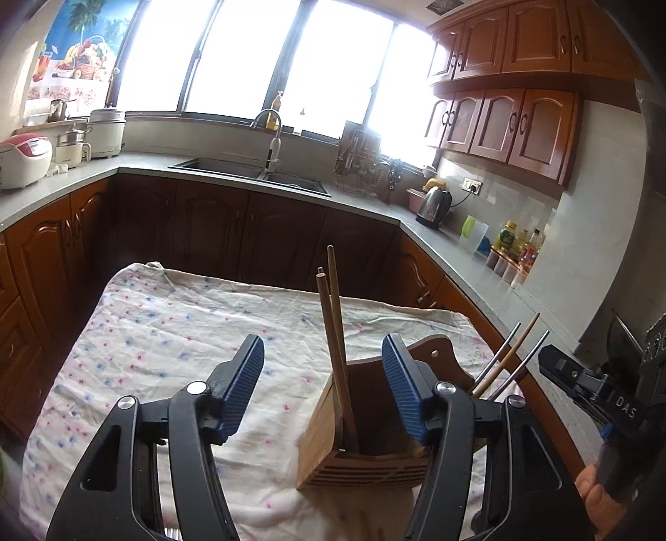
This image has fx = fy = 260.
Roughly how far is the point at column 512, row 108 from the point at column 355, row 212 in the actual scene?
95cm
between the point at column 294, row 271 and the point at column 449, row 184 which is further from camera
The point at column 449, row 184
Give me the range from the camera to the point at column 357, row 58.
135cm
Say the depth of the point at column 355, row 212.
115cm
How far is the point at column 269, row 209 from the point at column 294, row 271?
34cm
